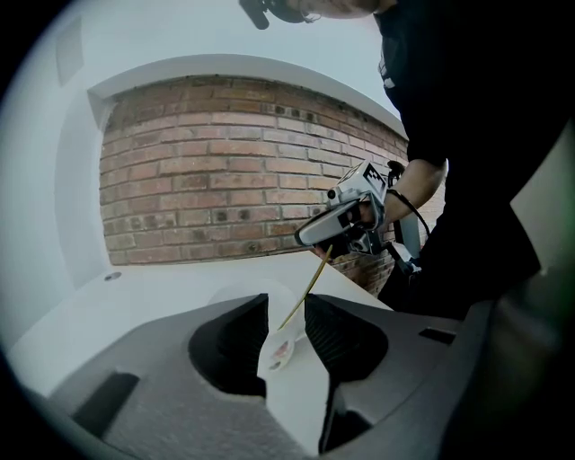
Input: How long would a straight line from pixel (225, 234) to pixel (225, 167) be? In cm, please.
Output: 22.4 centimetres
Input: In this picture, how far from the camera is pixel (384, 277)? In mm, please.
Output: 865 millimetres
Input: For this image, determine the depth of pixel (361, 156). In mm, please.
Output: 605 millimetres
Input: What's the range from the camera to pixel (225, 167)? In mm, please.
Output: 405 millimetres
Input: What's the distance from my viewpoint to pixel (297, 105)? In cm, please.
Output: 45.0 centimetres
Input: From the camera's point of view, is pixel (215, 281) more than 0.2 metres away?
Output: yes
